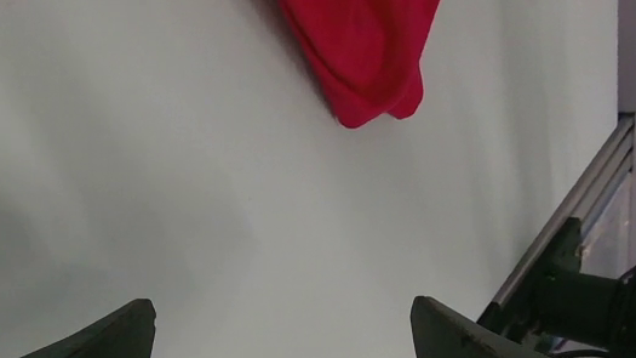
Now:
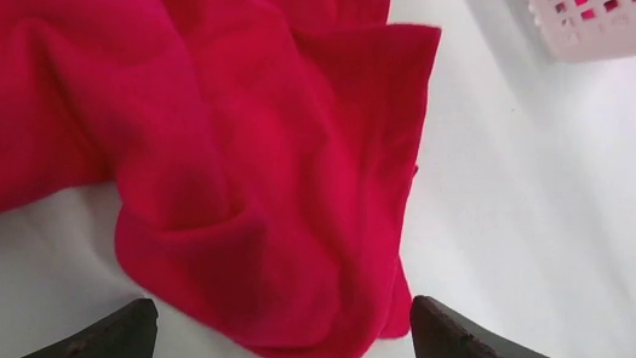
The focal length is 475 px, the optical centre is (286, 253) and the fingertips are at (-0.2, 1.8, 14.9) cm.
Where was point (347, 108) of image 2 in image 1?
out of view
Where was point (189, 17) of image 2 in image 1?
out of view
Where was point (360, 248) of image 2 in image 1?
[405, 23]
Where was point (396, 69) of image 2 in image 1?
out of view
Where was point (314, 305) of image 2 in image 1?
[365, 55]
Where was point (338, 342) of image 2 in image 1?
[372, 92]
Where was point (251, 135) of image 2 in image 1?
out of view
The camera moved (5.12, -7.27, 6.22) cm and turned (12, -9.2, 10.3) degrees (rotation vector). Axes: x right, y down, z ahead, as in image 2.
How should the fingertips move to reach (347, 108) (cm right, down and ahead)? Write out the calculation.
Match in image 1: out of view, so can't triangulate
Depth: about 18.7 cm
Right of the camera = (x - centre x) * depth / focal length = (347 - 286) * 18.7 / 475 = 2.4 cm
Down from the camera = (y - centre y) * depth / focal length = (108 - 253) * 18.7 / 475 = -5.7 cm
From the fingertips = (right, down, depth) - fingertips = (2.4, -5.7, 18.7) - (-0.2, 1.8, 14.9) = (2.6, -7.5, 3.8) cm
Between the fingers? no
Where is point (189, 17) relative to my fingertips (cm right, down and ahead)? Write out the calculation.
Match in image 1: out of view, so can't triangulate
Depth: about 15.8 cm
Right of the camera = (x - centre x) * depth / focal length = (189 - 286) * 15.8 / 475 = -3.2 cm
Down from the camera = (y - centre y) * depth / focal length = (17 - 253) * 15.8 / 475 = -7.9 cm
From the fingertips = (right, down, depth) - fingertips = (-3.2, -7.9, 15.8) - (-0.2, 1.8, 14.9) = (-3.0, -9.7, 0.9) cm
Between the fingers? no
